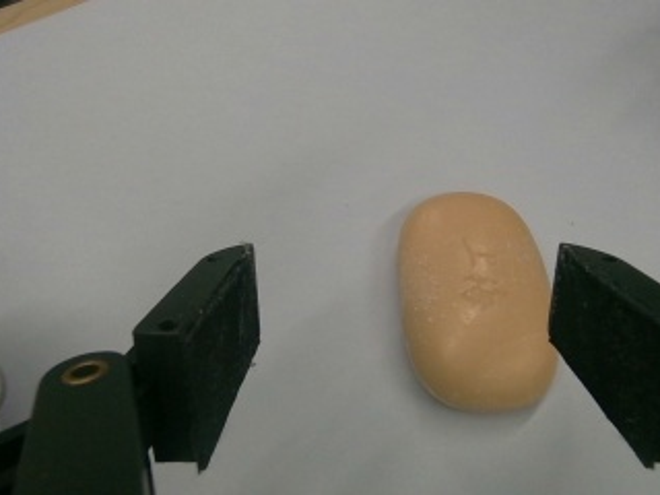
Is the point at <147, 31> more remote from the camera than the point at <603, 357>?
Yes.

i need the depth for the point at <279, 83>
26.8 cm or so.

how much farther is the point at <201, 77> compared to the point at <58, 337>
Roughly 8.6 cm farther from the camera.

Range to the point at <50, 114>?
Depth: 26.1 cm.

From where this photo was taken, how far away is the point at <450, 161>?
Its depth is about 22.8 cm.

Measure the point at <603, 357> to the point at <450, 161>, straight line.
It's about 16.3 cm.

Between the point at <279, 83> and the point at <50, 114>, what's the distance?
Best guess: 13.0 cm.

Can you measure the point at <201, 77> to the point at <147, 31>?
It's about 6.5 cm.

